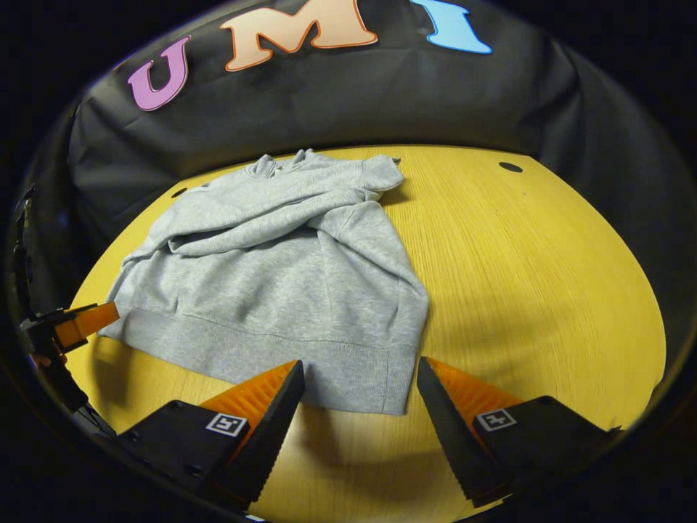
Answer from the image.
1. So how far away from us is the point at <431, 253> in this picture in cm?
21.6
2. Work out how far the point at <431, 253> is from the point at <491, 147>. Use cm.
48.0
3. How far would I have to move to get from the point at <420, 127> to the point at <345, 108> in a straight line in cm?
17.6
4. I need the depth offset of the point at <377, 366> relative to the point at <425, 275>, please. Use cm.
-5.9
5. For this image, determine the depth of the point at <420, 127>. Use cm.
43.5
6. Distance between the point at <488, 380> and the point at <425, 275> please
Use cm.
11.5
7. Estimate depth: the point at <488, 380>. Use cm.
11.9
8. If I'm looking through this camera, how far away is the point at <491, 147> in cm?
44.1
